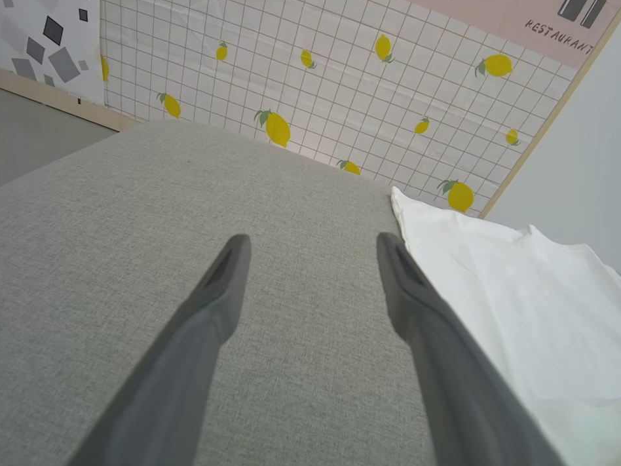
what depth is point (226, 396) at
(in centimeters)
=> 18.0
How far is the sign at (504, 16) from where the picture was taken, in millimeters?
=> 715
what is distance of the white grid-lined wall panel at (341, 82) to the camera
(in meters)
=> 0.850
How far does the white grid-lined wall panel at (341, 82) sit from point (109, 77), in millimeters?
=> 722
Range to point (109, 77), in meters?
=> 0.950
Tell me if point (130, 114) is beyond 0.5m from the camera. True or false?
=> True
